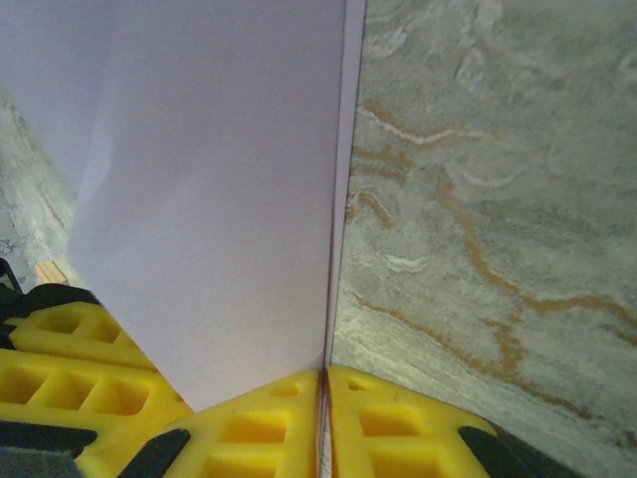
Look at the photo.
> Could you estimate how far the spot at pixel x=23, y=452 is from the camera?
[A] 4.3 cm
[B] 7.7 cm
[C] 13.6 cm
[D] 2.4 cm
B
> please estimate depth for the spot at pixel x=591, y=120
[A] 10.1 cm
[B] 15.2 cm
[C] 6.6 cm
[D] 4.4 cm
D
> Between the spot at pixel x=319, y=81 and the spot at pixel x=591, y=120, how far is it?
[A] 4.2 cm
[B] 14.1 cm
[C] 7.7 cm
A
